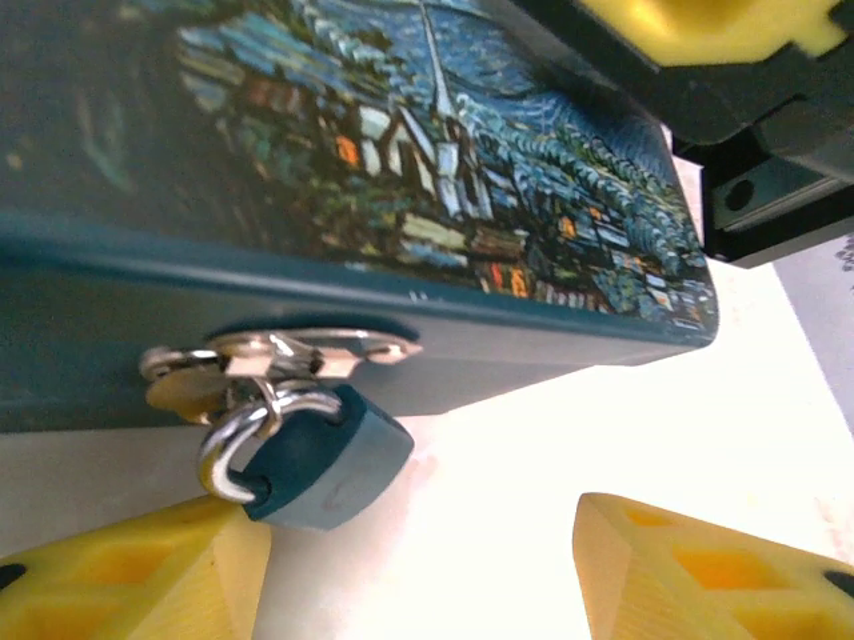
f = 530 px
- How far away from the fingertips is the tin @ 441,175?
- 0.061 meters.
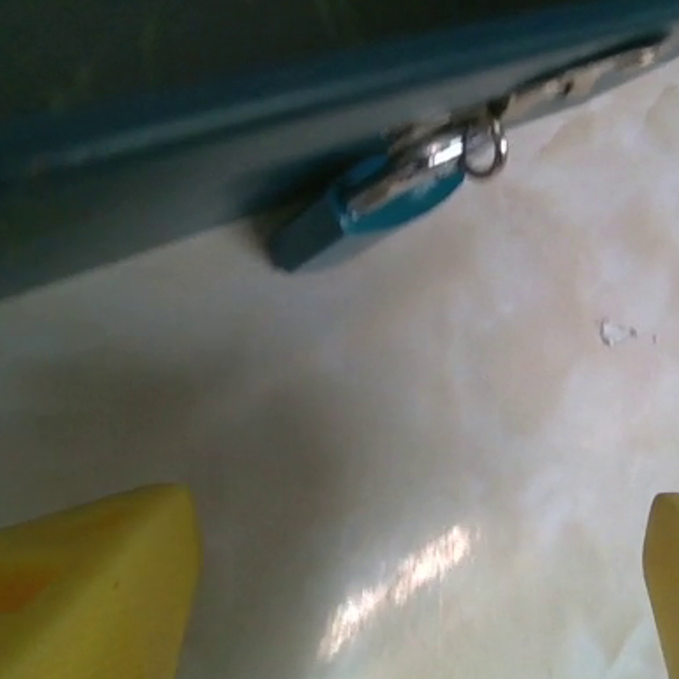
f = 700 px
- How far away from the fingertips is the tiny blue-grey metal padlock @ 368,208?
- 0.043 meters.
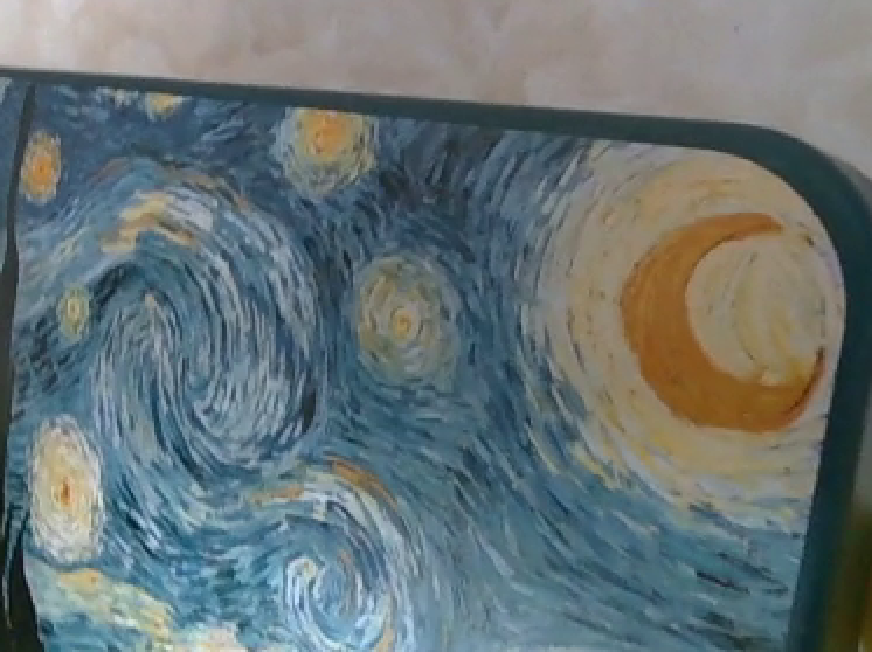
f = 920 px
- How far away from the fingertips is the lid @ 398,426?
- 0.018 meters.
